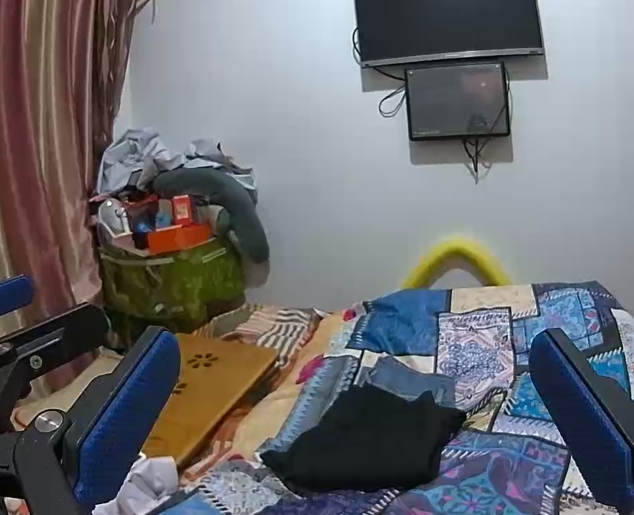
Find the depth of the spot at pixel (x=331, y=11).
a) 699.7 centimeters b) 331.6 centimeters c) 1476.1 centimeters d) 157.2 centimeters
d
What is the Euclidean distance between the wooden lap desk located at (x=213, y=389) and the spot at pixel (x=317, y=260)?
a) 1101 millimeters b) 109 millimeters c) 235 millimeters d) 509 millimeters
a
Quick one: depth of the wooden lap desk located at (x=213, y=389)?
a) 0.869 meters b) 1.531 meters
a
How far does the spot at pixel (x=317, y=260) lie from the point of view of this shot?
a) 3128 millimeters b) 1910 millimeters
b
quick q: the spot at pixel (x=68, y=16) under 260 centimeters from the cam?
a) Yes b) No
a
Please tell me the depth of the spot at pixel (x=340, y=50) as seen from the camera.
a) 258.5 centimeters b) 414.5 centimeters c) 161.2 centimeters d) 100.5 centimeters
c
